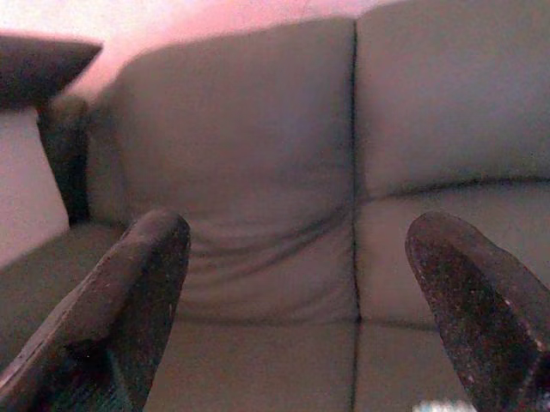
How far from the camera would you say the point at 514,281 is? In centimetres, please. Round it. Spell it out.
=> Seven centimetres
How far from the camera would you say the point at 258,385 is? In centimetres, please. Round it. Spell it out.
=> Fifty-four centimetres
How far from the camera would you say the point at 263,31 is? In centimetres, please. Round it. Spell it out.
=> Sixty-six centimetres
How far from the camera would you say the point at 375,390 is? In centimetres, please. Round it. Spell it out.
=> Fifty-two centimetres
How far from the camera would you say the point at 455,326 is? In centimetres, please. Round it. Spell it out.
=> Eight centimetres
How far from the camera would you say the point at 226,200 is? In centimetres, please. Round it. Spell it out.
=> Sixty-eight centimetres
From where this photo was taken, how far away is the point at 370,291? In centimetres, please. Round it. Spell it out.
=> Sixty-six centimetres
